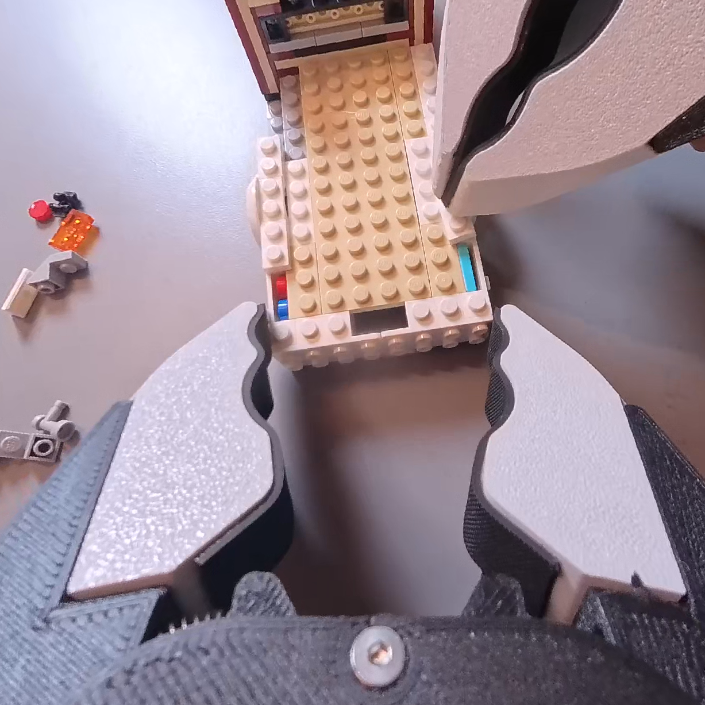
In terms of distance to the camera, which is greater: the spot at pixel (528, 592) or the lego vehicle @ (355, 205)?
lego vehicle @ (355, 205)
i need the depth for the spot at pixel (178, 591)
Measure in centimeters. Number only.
6.4
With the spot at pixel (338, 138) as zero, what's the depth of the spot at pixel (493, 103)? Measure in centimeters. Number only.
-4.6
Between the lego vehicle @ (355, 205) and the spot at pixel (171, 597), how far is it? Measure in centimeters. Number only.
11.5
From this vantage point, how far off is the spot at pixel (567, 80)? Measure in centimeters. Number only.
8.7
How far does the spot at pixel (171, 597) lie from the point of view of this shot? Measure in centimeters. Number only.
6.4
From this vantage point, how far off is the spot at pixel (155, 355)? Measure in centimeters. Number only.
16.1
